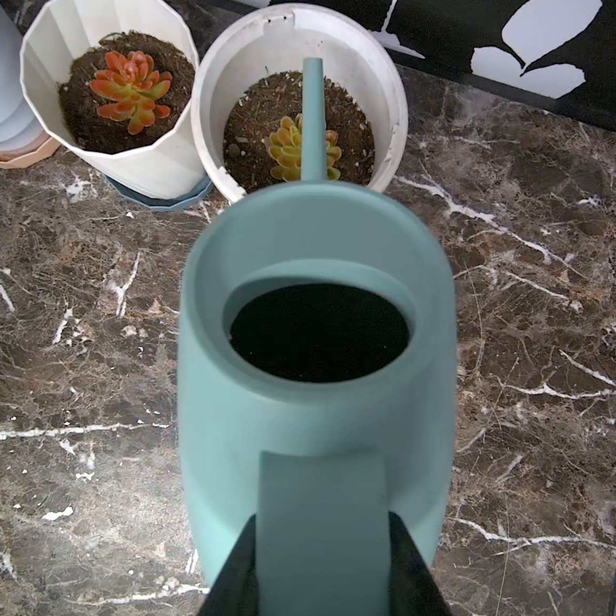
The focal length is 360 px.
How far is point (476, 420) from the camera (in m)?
0.42
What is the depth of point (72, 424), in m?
0.38
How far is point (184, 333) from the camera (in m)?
0.09
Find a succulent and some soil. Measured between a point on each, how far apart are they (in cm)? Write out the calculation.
Succulent: at (132, 84), depth ≈ 30.3 cm
Soil: at (273, 99), depth ≈ 32.3 cm
Gap in the image plane ≈ 11.8 cm
Depth gap = 32.3 − 30.3 = 2.0 cm
Total distance = √(gap in the image plane² + depth gap²) = √(11.8² + 2.0²) = 12.0 cm
